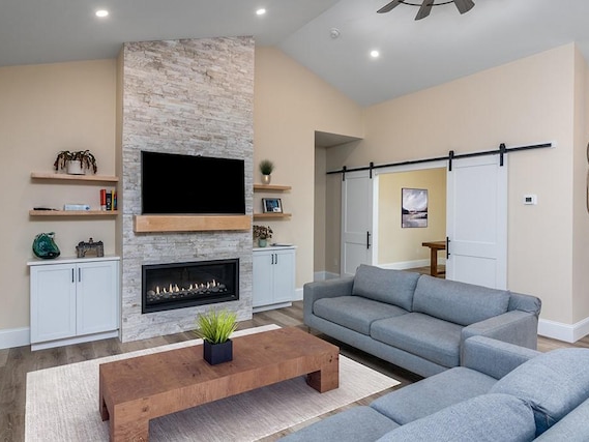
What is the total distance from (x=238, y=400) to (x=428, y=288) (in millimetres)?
1980

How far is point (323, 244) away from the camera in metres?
8.01

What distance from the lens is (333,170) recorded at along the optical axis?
775cm

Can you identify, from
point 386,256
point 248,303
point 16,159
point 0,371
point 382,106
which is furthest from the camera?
point 386,256

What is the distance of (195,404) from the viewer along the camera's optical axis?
7.83 ft

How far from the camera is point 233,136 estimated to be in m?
5.04

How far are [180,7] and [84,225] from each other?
2.62 meters

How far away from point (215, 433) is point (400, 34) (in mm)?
4818

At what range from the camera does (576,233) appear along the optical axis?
14.1ft

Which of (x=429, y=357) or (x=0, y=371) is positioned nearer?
(x=429, y=357)

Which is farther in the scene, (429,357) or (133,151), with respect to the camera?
(133,151)

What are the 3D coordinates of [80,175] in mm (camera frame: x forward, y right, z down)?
(4276, -2350, -499)

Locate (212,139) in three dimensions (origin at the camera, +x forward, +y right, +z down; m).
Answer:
(4.89, -1.03, -1.03)

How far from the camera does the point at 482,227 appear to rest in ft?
16.7

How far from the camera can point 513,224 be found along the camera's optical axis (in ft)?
15.6

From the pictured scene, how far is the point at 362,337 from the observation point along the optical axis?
11.8ft

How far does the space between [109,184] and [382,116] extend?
4441 mm

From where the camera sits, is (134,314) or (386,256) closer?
(134,314)

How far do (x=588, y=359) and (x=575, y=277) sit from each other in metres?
3.29

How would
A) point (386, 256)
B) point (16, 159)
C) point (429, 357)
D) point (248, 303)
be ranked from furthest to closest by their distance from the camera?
point (386, 256) > point (248, 303) > point (16, 159) > point (429, 357)

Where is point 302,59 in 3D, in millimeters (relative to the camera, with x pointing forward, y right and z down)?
(6108, 134, -2562)

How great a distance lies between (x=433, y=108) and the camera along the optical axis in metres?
5.77

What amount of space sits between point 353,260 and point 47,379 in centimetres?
519
